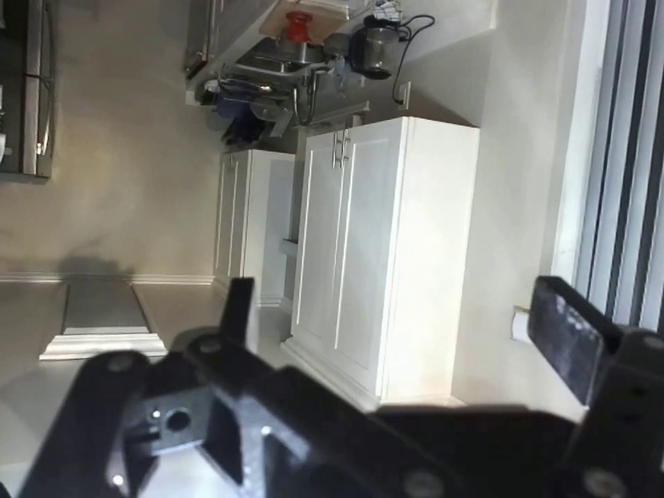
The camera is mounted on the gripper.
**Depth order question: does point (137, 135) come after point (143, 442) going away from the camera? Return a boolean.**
True

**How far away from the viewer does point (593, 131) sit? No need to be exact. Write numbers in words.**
Five feet.

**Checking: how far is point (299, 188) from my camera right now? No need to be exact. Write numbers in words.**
Eleven feet.

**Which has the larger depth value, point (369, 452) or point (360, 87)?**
Point (360, 87).

